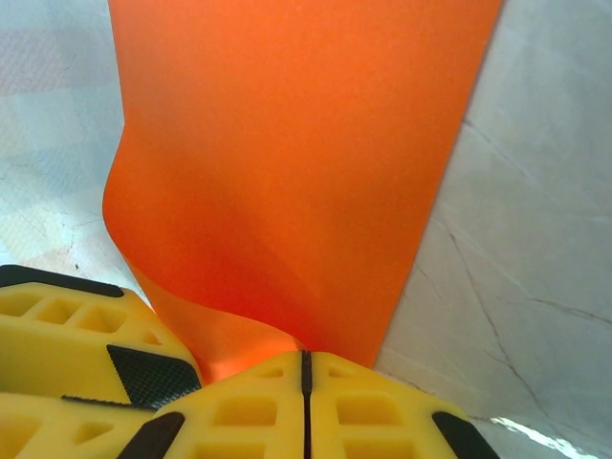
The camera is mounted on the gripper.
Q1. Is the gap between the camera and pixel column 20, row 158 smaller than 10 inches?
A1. yes

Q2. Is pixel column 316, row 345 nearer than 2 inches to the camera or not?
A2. no

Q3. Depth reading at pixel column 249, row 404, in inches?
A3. 2.8 inches

